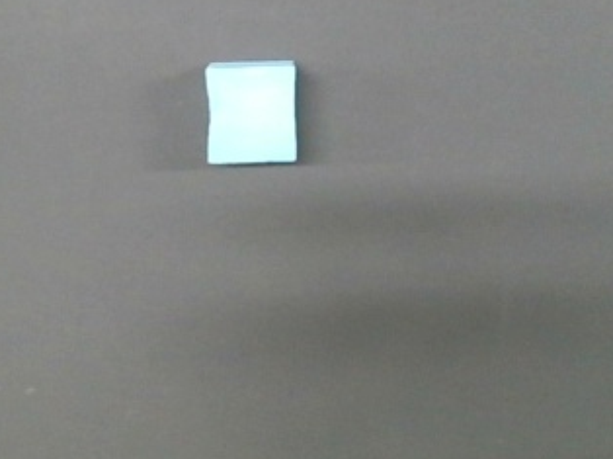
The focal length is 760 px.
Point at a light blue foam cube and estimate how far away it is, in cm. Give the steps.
Pixel: (250, 94)
Edges: (250, 61), (250, 163)
Size in pixels = 163 − 61 = 102 px
Real size ≈ 6.4 cm
Depth = focal length × real size ÷ size in pixels = 760 × 6.4 ÷ 102 = 47.7 cm
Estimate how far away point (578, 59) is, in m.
0.536
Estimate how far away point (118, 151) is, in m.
0.555
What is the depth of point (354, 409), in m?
0.613
